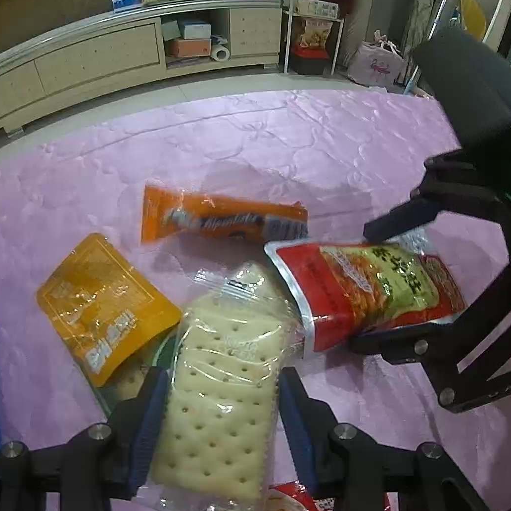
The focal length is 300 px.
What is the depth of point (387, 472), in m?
0.06
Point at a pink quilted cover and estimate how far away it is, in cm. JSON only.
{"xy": [348, 155], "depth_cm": 23.7}
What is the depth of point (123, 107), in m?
1.06
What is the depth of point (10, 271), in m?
0.19
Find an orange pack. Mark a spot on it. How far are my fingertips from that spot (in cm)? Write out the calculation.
Where the fingertips would meet: at (219, 373), depth ≈ 13.1 cm
Orange pack: at (170, 211), depth ≈ 17.0 cm
Forward = object depth − fingertip depth = 17.0 − 13.1 = 3.9 cm
Right of the fingertips ≈ -2.8 cm
Down from the fingertips ≈ -8.3 cm
Distance = √(forward² + right² + down²) = √(3.9² + (-2.8)² + (-8.3)²) = 9.6 cm
